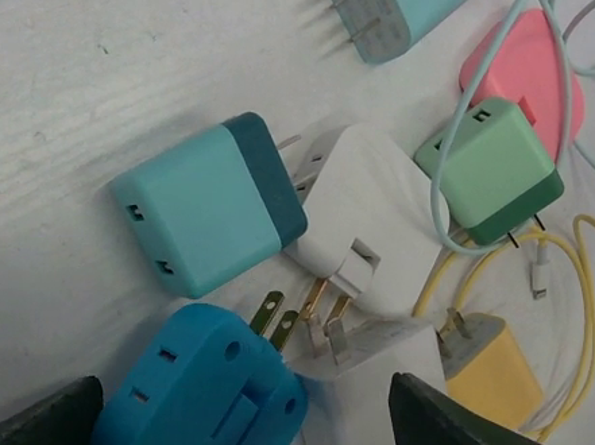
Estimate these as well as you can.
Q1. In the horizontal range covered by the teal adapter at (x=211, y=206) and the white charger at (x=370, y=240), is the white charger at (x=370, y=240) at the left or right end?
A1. right

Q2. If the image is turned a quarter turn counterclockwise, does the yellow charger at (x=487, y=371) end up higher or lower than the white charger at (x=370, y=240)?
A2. higher

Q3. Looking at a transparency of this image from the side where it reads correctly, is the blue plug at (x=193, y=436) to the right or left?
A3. left

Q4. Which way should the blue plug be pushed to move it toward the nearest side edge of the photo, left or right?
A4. left

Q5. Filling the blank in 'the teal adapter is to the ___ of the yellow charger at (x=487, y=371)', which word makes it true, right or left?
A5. left

